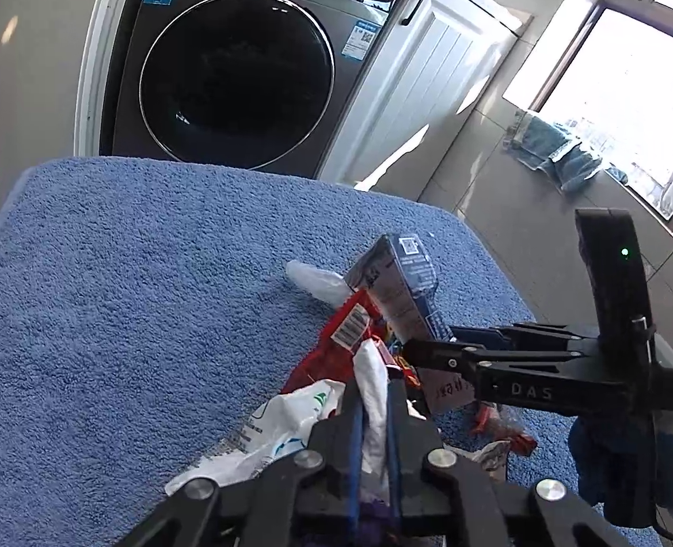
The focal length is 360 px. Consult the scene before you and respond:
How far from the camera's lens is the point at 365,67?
0.837m

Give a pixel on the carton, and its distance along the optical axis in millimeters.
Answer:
[400, 287], 229 millimeters

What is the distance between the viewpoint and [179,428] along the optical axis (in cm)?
16.8

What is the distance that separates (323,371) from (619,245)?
0.559 feet

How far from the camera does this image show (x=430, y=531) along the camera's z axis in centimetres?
6.4

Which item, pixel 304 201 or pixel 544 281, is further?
pixel 544 281

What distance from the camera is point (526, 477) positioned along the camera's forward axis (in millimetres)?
217

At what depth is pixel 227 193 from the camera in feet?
1.117

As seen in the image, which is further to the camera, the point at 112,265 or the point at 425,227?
the point at 425,227

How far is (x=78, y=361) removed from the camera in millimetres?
165

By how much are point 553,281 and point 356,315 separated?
787 mm

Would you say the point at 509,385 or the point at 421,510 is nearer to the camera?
the point at 421,510

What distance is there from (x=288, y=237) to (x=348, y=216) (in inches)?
3.56

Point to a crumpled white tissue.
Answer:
(371, 387)

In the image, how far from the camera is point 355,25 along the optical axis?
28.15 inches

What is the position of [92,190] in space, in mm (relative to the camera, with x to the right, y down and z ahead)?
(-232, -81, 269)

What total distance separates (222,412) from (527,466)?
23.8 centimetres

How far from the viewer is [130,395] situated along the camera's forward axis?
0.556ft

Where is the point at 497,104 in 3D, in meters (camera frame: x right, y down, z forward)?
(0.488, -0.543, 0.938)
